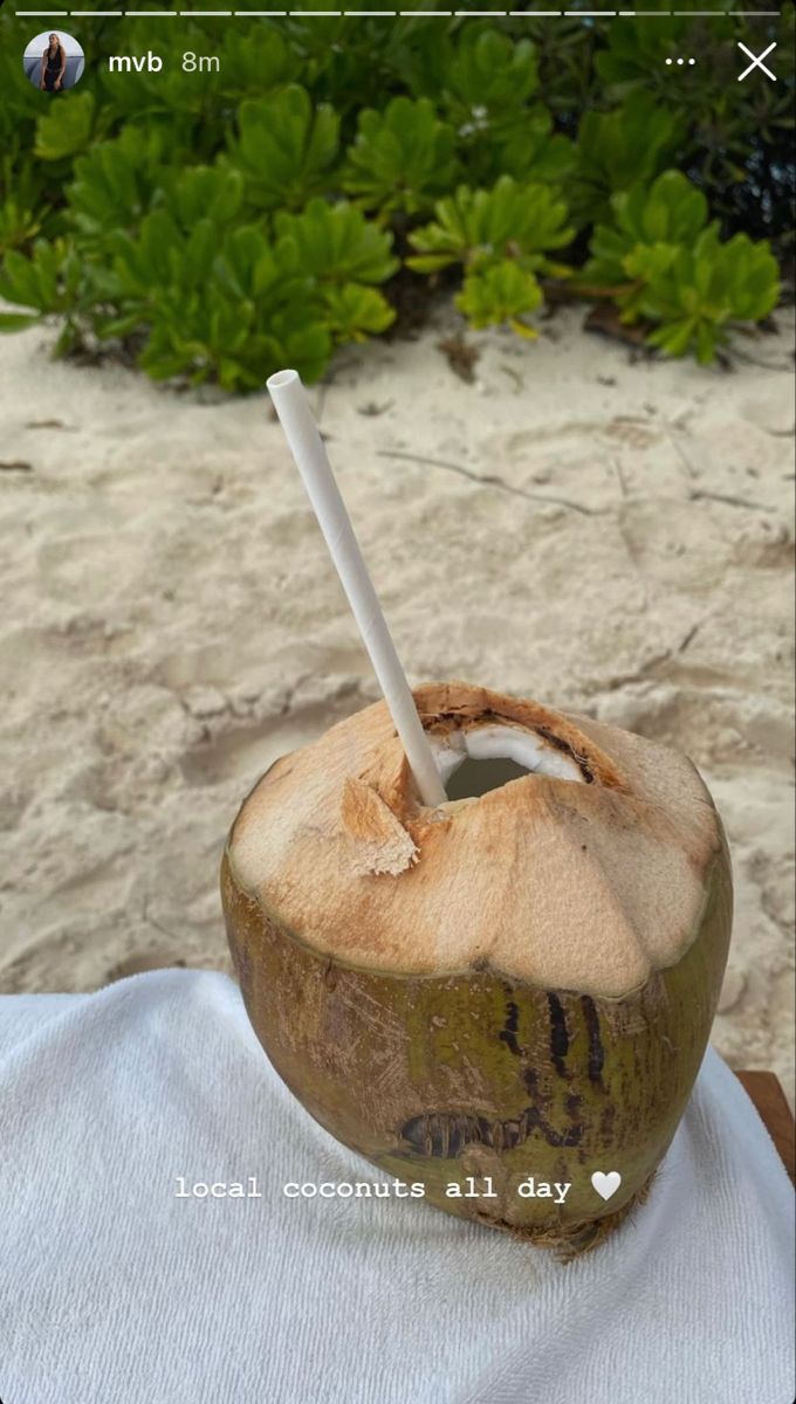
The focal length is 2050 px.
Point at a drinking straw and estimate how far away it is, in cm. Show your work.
Pixel: (356, 577)
Endpoints: (280, 371), (436, 805)
Size in pixels = sqrt((436 - 280)^2 + (805 - 371)^2) = 461 px
Real size: about 13.6 cm
Depth = focal length * real size / size in pixels = 2050 * 13.6 / 461 = 60.5 cm
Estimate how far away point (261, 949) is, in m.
0.638
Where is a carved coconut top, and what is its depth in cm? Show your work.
Pixel: (485, 855)
Endpoints: (232, 834), (725, 859)
Size in pixels = sqrt((725 - 232)^2 + (859 - 834)^2) = 494 px
Real size: about 15.1 cm
Depth = focal length * real size / size in pixels = 2050 * 15.1 / 494 = 62.7 cm
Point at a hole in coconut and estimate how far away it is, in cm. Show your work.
Pixel: (495, 759)
Endpoints: (436, 761), (571, 757)
Size in pixels = sqrt((571 - 436)^2 + (761 - 757)^2) = 135 px
Real size: about 4.5 cm
Depth = focal length * real size / size in pixels = 2050 * 4.5 / 135 = 68.3 cm
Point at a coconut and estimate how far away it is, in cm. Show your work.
Pixel: (487, 952)
Endpoints: (361, 711), (626, 1209)
Size in pixels = sqrt((626 - 361)^2 + (1209 - 711)^2) = 564 px
Real size: about 17.2 cm
Depth = focal length * real size / size in pixels = 2050 * 17.2 / 564 = 62.5 cm
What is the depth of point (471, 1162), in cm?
64.0
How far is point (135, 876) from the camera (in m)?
0.999
